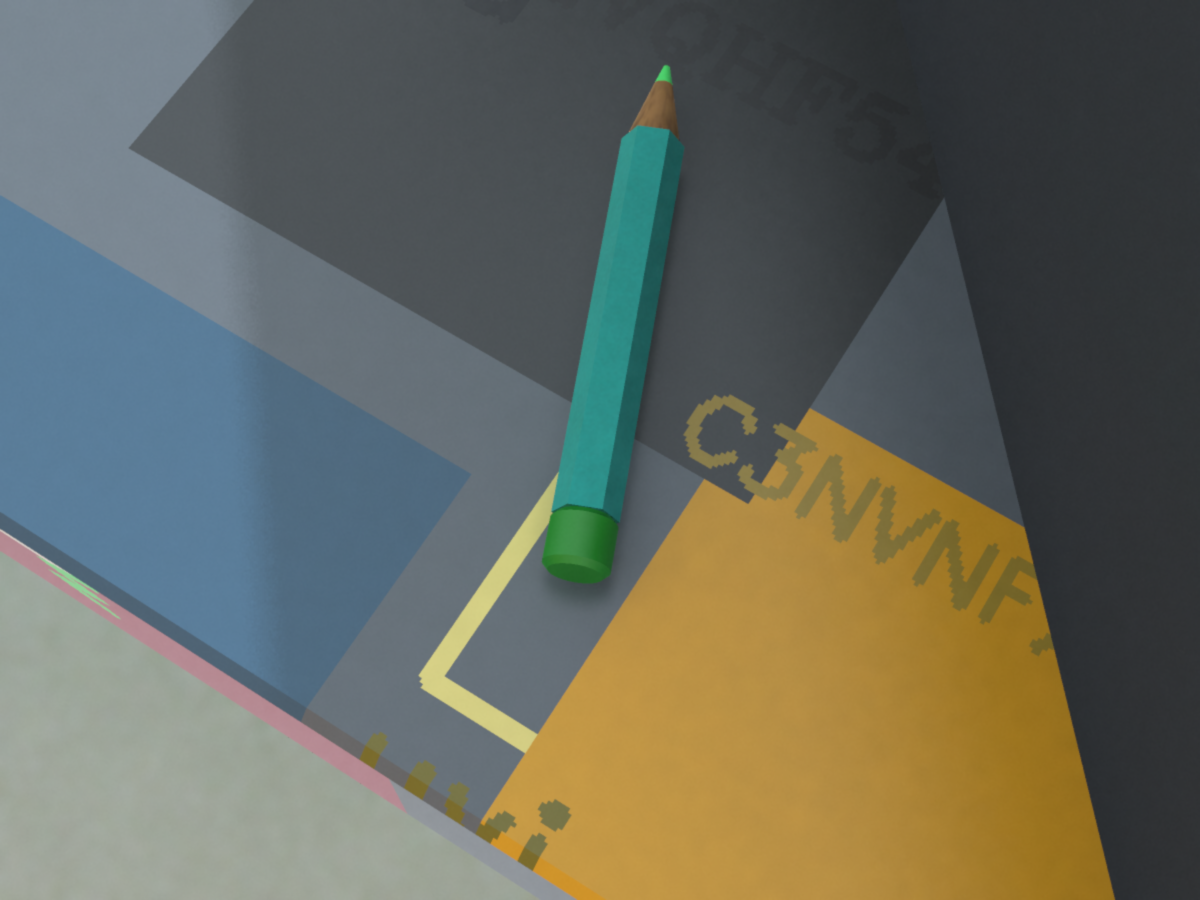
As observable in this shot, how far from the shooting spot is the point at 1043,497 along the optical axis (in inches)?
10.35

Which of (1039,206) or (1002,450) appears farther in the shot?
(1002,450)

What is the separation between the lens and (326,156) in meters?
0.301

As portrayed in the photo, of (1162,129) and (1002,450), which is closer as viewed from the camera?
(1162,129)

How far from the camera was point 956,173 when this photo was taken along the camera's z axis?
0.945 ft

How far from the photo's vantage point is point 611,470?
0.882ft

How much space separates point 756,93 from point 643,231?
3.9cm

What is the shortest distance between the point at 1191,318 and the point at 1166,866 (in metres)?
0.075

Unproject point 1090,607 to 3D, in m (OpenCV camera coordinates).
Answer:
(0.068, 0.022, 0.247)

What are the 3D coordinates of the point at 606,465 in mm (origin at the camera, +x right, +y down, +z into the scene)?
(1, 2, 269)

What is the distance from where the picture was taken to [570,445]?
10.73 inches

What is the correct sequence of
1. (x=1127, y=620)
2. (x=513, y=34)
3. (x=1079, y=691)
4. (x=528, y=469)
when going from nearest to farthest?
(x=1127, y=620), (x=1079, y=691), (x=528, y=469), (x=513, y=34)

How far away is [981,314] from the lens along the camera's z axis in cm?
28.4

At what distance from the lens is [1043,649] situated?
267mm

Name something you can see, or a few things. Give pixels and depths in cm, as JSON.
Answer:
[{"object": "pencil", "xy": [616, 345], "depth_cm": 27.6}]

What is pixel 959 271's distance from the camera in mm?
292

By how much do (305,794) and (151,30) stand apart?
0.641 metres
